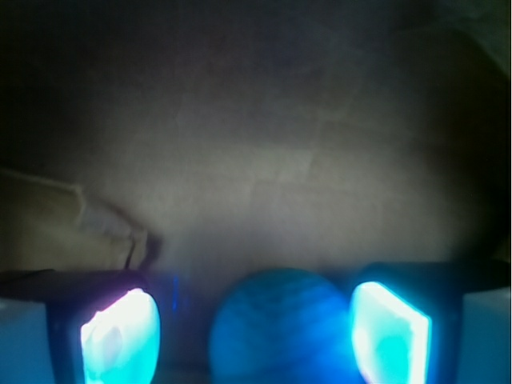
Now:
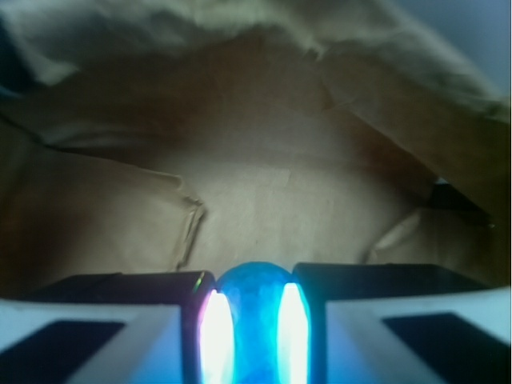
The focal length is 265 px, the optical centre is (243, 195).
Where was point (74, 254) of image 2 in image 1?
out of view
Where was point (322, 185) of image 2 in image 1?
[366, 177]
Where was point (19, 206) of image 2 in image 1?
out of view
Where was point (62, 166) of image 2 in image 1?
out of view
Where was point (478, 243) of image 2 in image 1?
out of view
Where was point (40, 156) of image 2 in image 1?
out of view
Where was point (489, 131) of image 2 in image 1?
out of view
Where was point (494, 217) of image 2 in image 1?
out of view
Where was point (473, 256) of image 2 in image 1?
out of view
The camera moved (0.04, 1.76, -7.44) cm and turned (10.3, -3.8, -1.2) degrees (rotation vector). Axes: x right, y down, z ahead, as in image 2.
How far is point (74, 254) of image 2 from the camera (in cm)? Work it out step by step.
Same point in image 1: out of view, so can't triangulate
Depth by eye ≈ 14.1 cm
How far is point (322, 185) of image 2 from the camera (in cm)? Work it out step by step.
Same point in image 1: (366, 177)
Lens distortion: small
Corrected for the turn = (366, 177) rotated by (-10.3, 3.8, 1.2) degrees = (389, 228)
Shift in x = 389 - 322 = 67 px
Pixels from centre = 389 - 243 = 146 px
Depth = (focal length × move right - pixels from centre × move ahead) / shift = (265 × 0.04 - 146 × (-7.44)) / 67 = (10.6 - (-1086.24)) / 67 = 1096.84 / 67 = 16.4 cm
